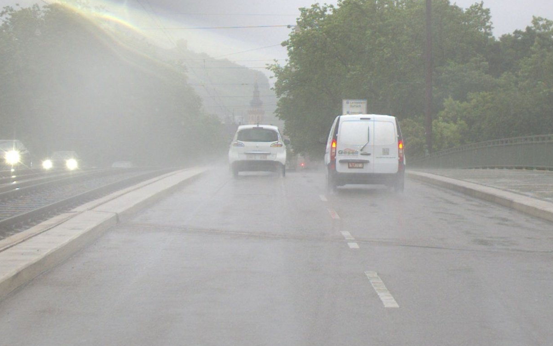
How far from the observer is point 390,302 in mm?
13224

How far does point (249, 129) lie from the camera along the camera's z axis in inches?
1881

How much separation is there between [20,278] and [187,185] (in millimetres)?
20695

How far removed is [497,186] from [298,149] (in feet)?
45.6

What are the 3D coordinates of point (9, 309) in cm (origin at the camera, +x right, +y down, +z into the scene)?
(-216, 110, 1263)

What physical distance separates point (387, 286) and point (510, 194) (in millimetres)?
16558

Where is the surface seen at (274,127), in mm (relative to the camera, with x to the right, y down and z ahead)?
(-59, -1401, 47773)

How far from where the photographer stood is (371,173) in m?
34.0

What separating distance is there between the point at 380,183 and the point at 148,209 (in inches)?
403

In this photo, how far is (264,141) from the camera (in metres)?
47.5

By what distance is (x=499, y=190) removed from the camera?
32473 mm

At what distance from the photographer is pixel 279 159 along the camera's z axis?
47594 millimetres

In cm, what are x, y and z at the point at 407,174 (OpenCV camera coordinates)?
(287, 4, 3411)

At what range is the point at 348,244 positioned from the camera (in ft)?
63.6

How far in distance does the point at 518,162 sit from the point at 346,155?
27.9m

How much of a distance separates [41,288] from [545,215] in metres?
13.5

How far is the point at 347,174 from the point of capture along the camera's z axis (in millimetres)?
33815

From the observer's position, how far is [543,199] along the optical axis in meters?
28.1
